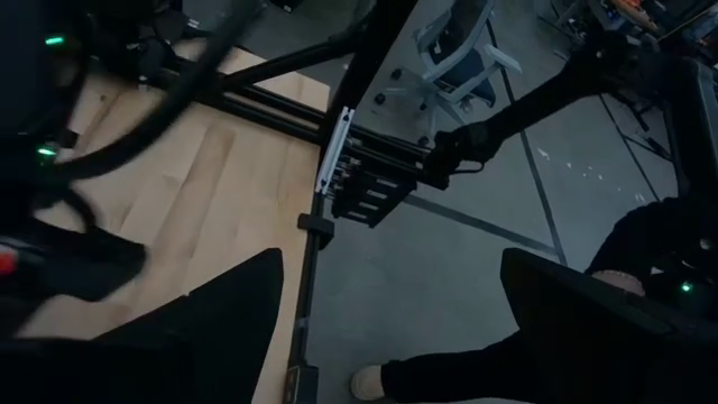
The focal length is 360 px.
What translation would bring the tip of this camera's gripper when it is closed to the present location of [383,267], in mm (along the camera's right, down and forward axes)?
(86, 259, 1519)

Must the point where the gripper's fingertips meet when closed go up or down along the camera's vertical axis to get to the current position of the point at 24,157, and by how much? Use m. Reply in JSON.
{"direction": "up", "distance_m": 0.043}

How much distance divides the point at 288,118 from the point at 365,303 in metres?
0.998

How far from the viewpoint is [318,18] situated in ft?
8.691

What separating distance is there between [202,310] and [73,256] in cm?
18.3

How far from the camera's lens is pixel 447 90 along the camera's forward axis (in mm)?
2164

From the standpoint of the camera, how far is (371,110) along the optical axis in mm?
2279

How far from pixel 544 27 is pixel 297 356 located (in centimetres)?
585.1

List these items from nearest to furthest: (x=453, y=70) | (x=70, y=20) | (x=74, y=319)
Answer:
1. (x=70, y=20)
2. (x=74, y=319)
3. (x=453, y=70)

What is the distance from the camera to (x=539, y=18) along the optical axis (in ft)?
16.635

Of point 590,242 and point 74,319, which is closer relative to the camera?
point 74,319

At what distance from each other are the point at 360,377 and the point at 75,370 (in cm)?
137.6

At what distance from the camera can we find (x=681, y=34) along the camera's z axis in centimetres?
404.5

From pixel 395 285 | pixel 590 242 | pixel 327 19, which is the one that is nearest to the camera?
pixel 395 285

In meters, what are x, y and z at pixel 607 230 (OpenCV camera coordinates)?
(1.846, 0.189, 2.702)

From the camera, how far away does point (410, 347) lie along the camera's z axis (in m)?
1.474

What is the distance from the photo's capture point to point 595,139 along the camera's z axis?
355.6 centimetres

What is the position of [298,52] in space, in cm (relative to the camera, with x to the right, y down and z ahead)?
(-9.6, -23.4, 55.3)

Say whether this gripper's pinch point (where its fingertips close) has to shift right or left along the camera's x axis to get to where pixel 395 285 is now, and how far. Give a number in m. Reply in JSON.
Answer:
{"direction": "right", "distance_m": 0.139}

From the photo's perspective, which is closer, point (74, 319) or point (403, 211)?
point (74, 319)

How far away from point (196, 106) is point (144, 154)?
0.446 feet

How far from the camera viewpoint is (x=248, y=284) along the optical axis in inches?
3.21

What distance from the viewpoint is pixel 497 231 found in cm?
211.6

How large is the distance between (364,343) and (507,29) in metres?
4.186

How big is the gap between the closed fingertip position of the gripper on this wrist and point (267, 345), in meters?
0.042

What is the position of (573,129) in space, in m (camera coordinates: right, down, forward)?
(2.039, -0.729, 3.465)

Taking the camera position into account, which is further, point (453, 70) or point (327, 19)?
point (327, 19)
